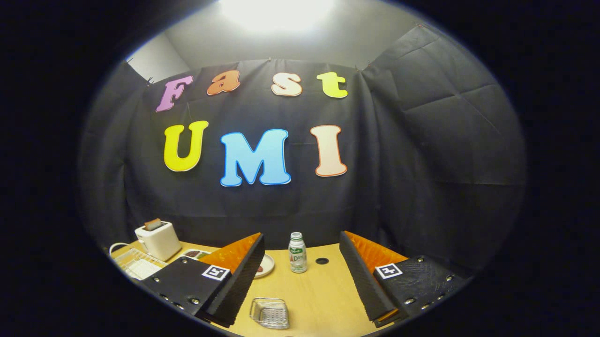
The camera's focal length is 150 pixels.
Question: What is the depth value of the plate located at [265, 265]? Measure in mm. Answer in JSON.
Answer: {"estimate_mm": 474}

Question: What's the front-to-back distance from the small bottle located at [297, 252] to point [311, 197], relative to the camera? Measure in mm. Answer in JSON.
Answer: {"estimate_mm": 309}

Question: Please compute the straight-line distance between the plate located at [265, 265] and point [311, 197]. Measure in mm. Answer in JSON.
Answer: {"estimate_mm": 417}

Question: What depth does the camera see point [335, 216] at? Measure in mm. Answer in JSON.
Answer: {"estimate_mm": 745}

